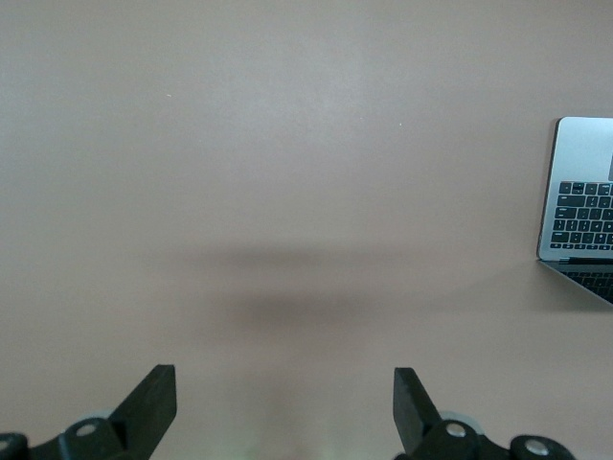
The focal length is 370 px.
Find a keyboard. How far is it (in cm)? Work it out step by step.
Pixel: (584, 211)
Opposite edges: (581, 249), (584, 182)
Apparent size = sqrt((584 - 581)^2 + (249 - 182)^2) = 67 px
Actual size ≈ 10.1 cm
Distance = focal length * actual size / apparent size = 370 * 10.1 / 67 = 55.8 cm
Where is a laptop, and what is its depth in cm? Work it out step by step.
Pixel: (576, 240)
Opposite edges: (575, 117), (575, 282)
Apparent size = 282 - 117 = 165 px
Actual size ≈ 23.3 cm
Distance = focal length * actual size / apparent size = 370 * 23.3 / 165 = 52.2 cm
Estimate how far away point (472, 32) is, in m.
0.505
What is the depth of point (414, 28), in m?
0.503
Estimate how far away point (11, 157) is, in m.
0.530
